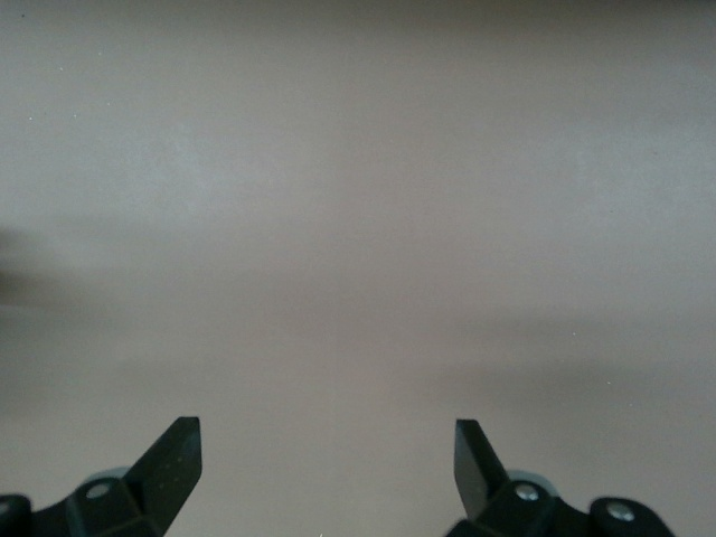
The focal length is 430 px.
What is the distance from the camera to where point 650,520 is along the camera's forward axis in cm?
9.3

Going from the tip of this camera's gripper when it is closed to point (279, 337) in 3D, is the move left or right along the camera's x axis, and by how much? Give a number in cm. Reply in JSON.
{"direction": "left", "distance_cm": 9.3}

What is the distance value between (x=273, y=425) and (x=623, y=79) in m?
0.61

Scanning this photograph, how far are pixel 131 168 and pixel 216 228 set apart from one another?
0.421 feet

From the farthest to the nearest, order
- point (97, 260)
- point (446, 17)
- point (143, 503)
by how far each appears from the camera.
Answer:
point (97, 260) → point (446, 17) → point (143, 503)

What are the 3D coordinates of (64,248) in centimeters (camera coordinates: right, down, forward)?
(-37.7, -2.7, 54.5)

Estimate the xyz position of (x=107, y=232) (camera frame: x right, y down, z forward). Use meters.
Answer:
(-0.319, -0.048, 0.541)

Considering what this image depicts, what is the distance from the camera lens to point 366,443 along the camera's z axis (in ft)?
1.85

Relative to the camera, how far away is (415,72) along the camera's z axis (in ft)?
1.68

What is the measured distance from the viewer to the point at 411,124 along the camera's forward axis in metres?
0.52

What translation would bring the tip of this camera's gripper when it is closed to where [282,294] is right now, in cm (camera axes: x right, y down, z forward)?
(-8.8, -2.9, 38.2)

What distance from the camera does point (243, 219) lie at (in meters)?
0.54

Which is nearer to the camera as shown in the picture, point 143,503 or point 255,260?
point 143,503

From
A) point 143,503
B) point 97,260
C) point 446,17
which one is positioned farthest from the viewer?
point 97,260

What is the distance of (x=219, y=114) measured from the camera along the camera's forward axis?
523mm

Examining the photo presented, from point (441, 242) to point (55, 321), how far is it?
506mm

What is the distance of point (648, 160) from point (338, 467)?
1.792ft

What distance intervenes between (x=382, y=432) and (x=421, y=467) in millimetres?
70

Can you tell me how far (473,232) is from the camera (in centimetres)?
53.2

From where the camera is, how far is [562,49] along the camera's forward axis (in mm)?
506

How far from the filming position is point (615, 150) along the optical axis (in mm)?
517

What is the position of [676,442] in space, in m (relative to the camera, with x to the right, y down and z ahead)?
(0.408, 0.223, 0.555)

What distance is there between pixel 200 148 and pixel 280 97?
11.5 centimetres

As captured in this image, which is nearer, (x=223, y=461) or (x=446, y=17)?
(x=446, y=17)

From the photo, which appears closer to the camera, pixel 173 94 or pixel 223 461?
pixel 173 94

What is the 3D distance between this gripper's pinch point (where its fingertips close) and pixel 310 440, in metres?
0.44

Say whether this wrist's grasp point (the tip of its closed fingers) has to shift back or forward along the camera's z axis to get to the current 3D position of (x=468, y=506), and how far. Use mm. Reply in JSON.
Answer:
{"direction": "back", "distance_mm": 36}
